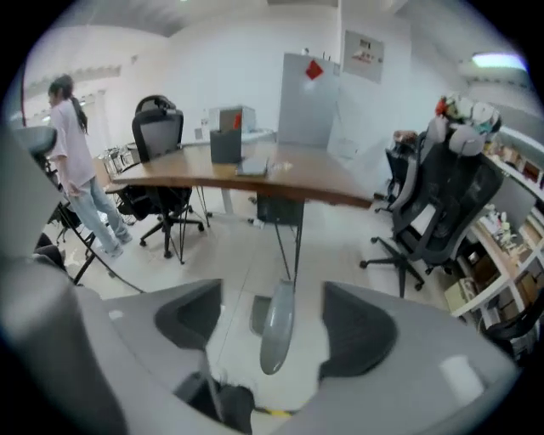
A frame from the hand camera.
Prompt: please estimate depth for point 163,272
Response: 0.765 m.

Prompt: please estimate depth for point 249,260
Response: 0.951 m.

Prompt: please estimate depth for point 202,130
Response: 0.803 m.

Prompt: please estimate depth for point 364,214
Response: 1.550 m.

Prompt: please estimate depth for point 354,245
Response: 1.114 m.

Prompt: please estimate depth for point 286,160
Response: 0.412 m.

